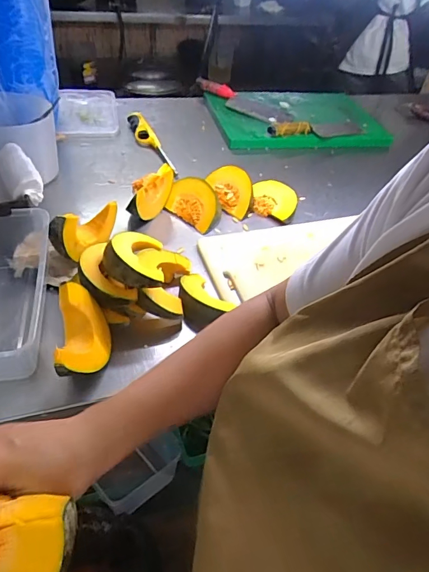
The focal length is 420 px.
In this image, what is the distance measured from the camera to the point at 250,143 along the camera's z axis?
1.047m

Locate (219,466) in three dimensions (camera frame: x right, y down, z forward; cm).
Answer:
(0.4, 11.9, 27.8)

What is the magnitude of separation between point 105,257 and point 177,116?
730 mm

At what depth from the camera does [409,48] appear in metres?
2.007

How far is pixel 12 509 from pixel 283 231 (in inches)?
24.82

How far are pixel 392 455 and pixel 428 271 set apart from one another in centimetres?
10.0

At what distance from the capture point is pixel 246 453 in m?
0.271

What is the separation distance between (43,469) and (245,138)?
3.043 feet

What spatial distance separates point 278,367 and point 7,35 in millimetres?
829

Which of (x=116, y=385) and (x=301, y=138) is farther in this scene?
(x=301, y=138)

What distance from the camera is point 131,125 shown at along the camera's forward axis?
109.1 centimetres

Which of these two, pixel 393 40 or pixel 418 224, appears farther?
pixel 393 40

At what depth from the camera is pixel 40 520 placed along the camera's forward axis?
248 millimetres

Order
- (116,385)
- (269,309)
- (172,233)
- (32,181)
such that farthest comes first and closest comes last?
(172,233), (32,181), (116,385), (269,309)

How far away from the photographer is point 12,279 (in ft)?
2.118

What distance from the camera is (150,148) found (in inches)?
40.04

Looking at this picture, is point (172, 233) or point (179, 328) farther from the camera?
point (172, 233)

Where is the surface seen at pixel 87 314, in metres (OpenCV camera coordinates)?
(-0.166, 0.037, 0.549)

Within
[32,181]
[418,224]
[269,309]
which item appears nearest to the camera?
[418,224]

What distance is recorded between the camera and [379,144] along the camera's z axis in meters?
1.129

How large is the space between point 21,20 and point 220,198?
490 mm

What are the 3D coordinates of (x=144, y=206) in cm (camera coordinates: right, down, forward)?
(-12.7, -14.4, 75.8)

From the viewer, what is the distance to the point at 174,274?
0.676 m
